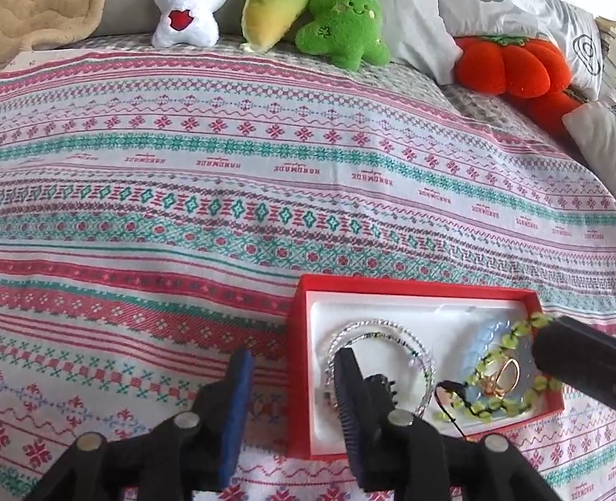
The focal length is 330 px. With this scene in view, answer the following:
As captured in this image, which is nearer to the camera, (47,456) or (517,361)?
(47,456)

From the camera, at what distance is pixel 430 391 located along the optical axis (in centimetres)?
16.7

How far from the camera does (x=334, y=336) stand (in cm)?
17.3

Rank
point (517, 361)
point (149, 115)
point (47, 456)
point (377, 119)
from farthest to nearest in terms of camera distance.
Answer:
1. point (377, 119)
2. point (149, 115)
3. point (517, 361)
4. point (47, 456)

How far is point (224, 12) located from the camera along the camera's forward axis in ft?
1.429

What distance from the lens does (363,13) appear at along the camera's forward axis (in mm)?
429

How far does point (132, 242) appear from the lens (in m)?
0.202

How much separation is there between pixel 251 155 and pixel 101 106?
0.619 feet

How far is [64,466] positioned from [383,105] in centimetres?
40.8

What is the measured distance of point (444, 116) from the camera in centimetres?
38.8

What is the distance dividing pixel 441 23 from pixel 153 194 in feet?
2.387

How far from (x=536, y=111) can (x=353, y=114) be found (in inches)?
24.64

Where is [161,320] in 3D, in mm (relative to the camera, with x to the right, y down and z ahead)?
(-91, 42, 186)

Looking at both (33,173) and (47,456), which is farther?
(33,173)

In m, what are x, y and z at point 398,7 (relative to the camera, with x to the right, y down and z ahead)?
(0.181, -0.476, 0.492)

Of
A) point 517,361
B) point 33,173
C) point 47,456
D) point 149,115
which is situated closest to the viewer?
point 47,456

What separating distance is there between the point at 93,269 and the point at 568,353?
0.264m

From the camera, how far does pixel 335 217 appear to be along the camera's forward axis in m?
0.257

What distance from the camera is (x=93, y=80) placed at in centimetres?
29.3

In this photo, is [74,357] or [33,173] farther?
[33,173]

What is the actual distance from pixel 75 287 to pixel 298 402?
162 mm

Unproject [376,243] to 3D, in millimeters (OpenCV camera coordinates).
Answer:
(52, -6, 248)

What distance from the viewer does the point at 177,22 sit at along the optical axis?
0.401 meters
